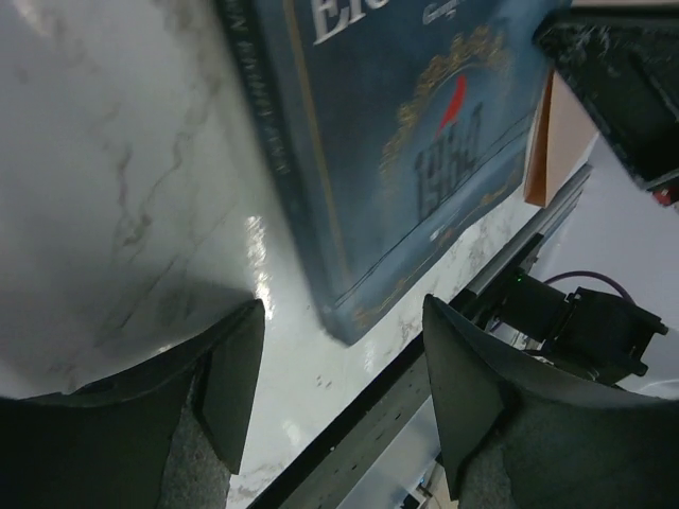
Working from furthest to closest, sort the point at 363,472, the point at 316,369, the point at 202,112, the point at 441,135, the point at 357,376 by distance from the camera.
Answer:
the point at 363,472, the point at 357,376, the point at 316,369, the point at 441,135, the point at 202,112

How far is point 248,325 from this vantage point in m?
0.13

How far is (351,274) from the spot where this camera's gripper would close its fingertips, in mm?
20

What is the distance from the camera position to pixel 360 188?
0.14 meters

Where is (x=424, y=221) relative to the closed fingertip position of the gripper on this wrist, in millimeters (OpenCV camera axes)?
(37, -34, 38)

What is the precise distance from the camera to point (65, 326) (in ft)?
0.32

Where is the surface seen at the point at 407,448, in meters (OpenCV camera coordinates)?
(0.078, 0.240, 0.516)

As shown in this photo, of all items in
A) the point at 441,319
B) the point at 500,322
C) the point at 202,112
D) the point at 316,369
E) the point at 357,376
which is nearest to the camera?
the point at 202,112

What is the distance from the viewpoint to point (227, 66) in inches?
3.89

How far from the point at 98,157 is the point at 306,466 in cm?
25.9

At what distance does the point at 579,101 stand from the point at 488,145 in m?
0.04

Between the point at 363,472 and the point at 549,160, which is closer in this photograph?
the point at 549,160

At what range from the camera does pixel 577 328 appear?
1.357 feet

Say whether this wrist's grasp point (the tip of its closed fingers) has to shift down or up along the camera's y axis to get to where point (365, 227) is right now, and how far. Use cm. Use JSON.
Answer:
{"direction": "up", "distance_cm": 2.9}

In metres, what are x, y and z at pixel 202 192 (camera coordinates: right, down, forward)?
(-0.038, -0.017, 0.110)

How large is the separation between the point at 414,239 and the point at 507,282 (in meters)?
0.32

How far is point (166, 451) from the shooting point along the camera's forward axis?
0.236 ft

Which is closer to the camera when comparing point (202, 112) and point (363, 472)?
point (202, 112)

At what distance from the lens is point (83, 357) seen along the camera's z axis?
10.6 centimetres

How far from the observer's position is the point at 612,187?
0.65 m

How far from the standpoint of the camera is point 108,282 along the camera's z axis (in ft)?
0.33

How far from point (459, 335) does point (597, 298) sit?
39.1 centimetres

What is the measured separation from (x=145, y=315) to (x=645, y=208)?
738mm

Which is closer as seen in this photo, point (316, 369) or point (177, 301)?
point (177, 301)

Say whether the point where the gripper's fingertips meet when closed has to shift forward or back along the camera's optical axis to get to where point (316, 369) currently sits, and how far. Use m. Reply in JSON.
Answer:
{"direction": "forward", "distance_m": 0.068}

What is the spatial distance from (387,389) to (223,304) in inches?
9.22

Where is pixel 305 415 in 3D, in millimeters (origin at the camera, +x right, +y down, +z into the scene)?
(-23, 90, 234)
